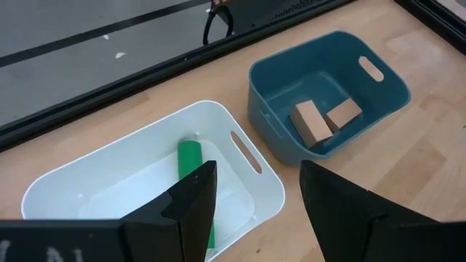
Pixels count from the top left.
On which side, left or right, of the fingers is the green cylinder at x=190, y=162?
left
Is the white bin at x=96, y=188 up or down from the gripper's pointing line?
down
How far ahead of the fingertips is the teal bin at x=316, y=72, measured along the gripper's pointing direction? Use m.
~0.319 m
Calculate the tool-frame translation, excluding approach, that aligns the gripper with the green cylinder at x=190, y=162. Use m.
left by 0.064 m, down by 0.074 m
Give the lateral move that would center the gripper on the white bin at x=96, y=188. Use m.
left by 0.166 m
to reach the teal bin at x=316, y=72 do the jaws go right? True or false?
true
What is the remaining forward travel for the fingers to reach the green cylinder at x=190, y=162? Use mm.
~158 mm
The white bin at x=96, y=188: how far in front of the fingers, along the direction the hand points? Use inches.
~5.1 in
